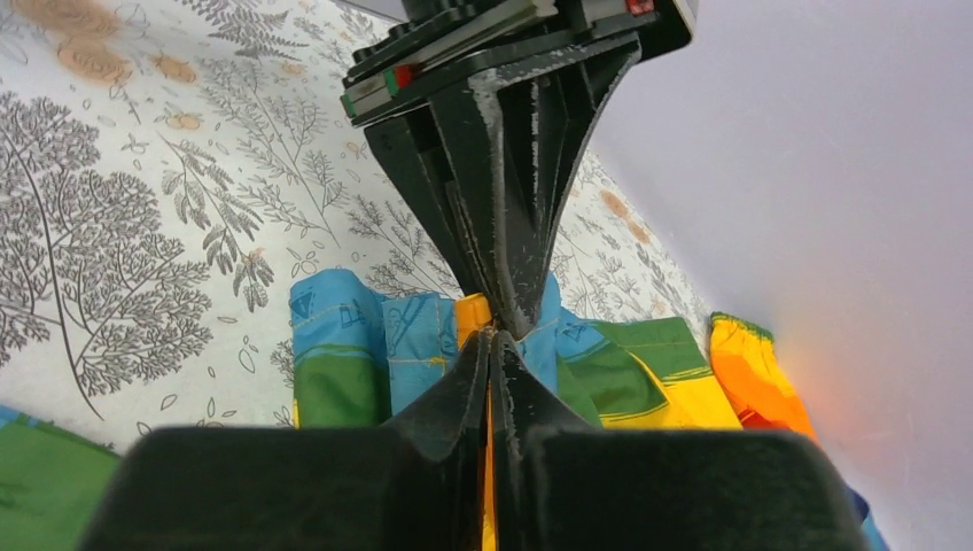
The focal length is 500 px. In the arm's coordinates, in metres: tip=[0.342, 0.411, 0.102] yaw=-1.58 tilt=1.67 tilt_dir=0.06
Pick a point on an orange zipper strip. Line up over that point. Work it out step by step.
Orange zipper strip: pixel (472, 311)
Where the gripper would land: (368, 465)
Error right in the picture ~ -0.006 m, after correcting for the viewing angle (in raw pixels, the point is right of the landing spot)
Error up in the picture ~ 0.011 m
Picture right, in the arm's axes = (cos(yaw), sin(yaw)) = (cos(-1.58), sin(-1.58)) = (-0.009, -1.000)
Picture up, in the arm's axes = (-sin(yaw), cos(yaw)) = (1.000, -0.009)
Move = error right * picture right + error up * picture up = -0.006 * (-0.009, -1.000) + 0.011 * (1.000, -0.009) = (0.011, 0.006) m
Goal = tip + move = (0.342, 0.411) + (0.011, 0.006) = (0.353, 0.417) m
Length of the move = sqrt(0.011**2 + 0.006**2) = 0.013 m
Already lined up (within 0.02 m)? 0.013 < 0.02, so yes
